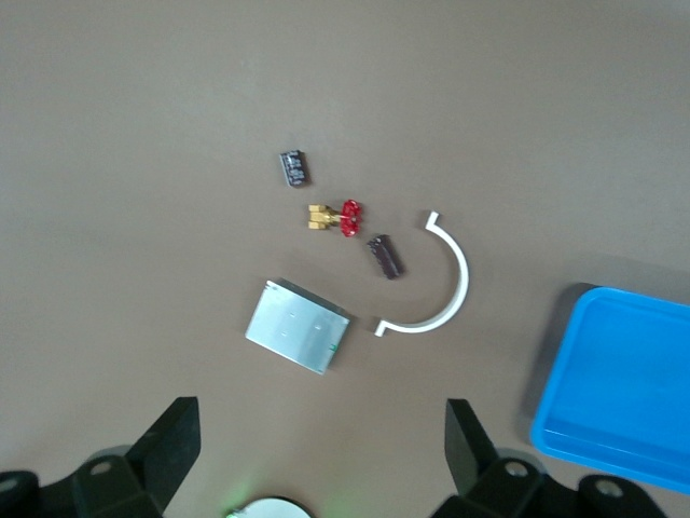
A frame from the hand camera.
> At what distance from the camera does the spot at (x=522, y=491) appear? A rough figure will do.
around 96 mm
> What's the distance to the spot at (x=230, y=490) from the camera position? A rough figure will do.
around 728 mm
> Can you see whether the spot at (x=438, y=249) or the spot at (x=29, y=352) is farther from the camera?
the spot at (x=29, y=352)
> How far from the spot at (x=330, y=336) is the spot at (x=522, y=491)? A rough figure will do.
around 523 mm
